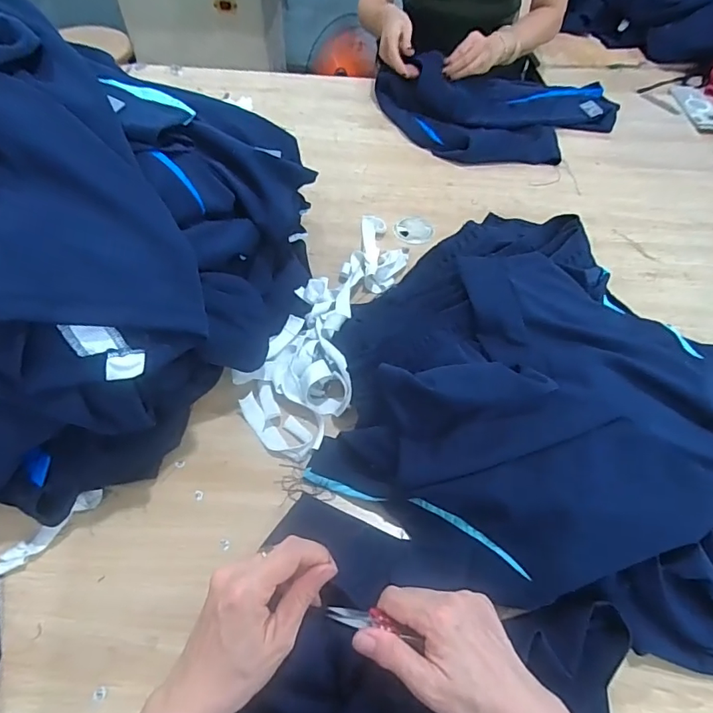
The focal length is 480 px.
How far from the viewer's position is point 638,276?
28.38 inches

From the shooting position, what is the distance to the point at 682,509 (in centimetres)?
45.3

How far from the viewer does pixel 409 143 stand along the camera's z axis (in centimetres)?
88.5

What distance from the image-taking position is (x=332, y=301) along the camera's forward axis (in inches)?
24.75

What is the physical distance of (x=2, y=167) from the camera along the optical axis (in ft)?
1.291

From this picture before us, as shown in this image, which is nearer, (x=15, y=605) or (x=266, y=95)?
(x=15, y=605)

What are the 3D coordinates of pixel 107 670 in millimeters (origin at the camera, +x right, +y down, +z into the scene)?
(-222, 279, 429)

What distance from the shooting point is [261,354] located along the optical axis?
54.5 centimetres

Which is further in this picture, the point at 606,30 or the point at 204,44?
the point at 204,44

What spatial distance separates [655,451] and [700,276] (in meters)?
0.419

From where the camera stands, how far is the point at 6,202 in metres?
0.391

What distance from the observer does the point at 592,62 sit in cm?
119.3

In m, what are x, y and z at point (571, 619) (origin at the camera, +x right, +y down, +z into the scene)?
(0.194, 0.237, 0.435)

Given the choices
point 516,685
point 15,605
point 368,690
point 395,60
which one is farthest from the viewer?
point 395,60

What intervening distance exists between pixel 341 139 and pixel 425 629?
32.58 inches

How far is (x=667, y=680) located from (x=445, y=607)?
0.884 ft

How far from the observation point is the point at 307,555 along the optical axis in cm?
31.8

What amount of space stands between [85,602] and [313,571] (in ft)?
0.924

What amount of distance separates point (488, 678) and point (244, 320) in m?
0.387

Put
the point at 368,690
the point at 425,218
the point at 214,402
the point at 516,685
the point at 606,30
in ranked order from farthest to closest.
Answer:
the point at 606,30 > the point at 425,218 > the point at 214,402 > the point at 368,690 > the point at 516,685

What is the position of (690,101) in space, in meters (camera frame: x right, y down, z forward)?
(0.736, -0.562, 1.063)

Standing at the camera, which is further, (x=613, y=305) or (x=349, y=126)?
(x=349, y=126)

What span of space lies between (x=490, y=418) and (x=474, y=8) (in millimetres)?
1049
